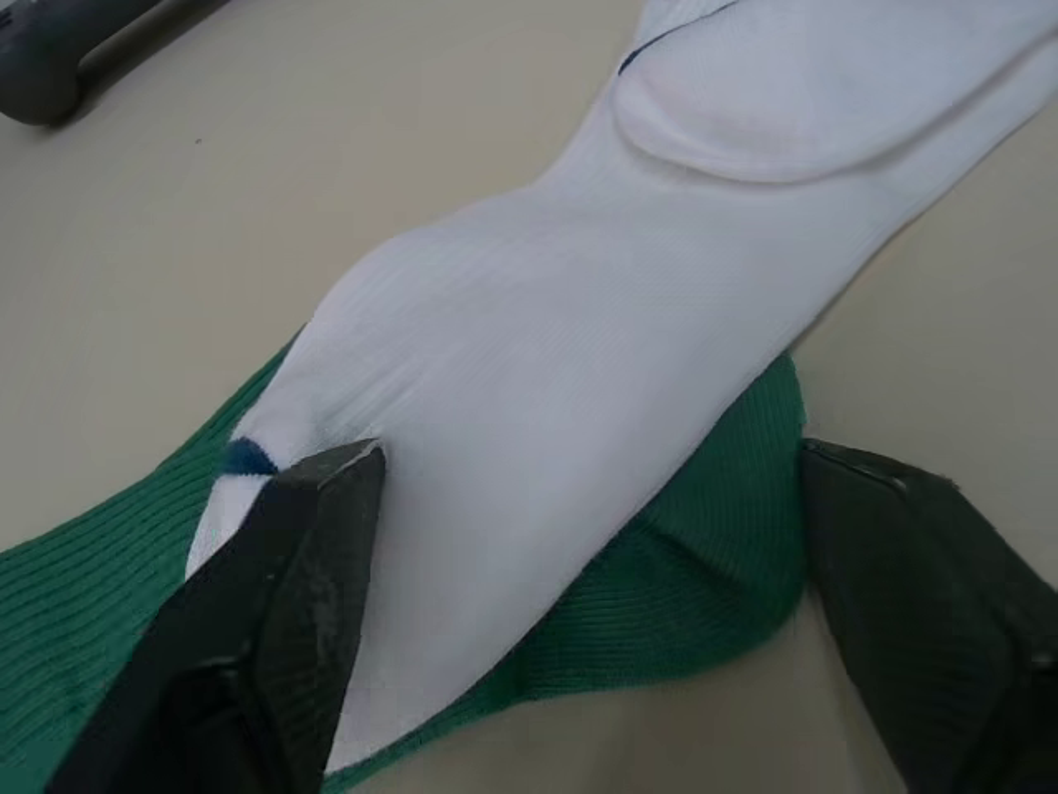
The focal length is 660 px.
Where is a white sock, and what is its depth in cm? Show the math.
Pixel: (772, 90)
Endpoints: (619, 90), (976, 90)
Span in pixels = 976 - 619 = 357 px
Physical span ≈ 7.0 cm
Distance = focal length × physical span / span in pixels = 660 × 7.0 / 357 = 12.9 cm
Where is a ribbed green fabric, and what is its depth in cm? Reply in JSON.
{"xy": [696, 583], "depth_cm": 9.3}
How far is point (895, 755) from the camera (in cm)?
7.0
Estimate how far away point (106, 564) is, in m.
0.122
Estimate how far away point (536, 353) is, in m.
0.107
